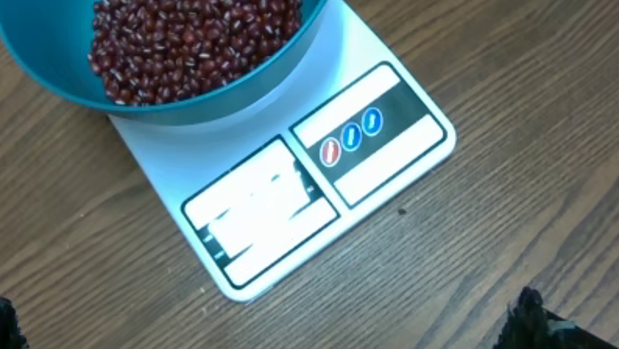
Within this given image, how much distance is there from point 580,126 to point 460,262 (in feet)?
0.336

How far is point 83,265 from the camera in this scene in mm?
285

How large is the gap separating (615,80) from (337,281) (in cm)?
19.4

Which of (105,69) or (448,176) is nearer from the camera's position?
(105,69)

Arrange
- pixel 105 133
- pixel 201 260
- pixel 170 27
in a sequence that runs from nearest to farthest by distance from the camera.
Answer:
pixel 170 27, pixel 201 260, pixel 105 133

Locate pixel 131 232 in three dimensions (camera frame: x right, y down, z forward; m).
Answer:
(-0.103, 0.034, 0.288)

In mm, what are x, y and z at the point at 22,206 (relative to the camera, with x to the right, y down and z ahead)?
(-175, 20, 297)

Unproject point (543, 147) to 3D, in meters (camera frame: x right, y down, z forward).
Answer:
(0.128, -0.015, 0.288)

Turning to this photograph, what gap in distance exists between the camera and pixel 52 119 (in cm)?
31.2

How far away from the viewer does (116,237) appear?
11.35 inches

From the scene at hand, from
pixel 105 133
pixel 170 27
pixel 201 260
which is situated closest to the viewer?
pixel 170 27

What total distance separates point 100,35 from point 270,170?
12.1 centimetres

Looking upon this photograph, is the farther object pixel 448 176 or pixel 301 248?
pixel 448 176

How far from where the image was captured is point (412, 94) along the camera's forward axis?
0.282 m

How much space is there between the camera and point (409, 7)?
317 mm

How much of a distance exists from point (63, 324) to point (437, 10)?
288 millimetres

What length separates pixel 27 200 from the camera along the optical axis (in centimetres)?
29.8

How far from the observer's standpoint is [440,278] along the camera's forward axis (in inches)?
10.72

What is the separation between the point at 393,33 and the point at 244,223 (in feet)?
0.488

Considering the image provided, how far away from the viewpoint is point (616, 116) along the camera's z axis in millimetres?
290

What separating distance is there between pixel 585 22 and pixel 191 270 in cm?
27.1

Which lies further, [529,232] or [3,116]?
[3,116]

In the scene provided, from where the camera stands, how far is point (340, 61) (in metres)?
0.287
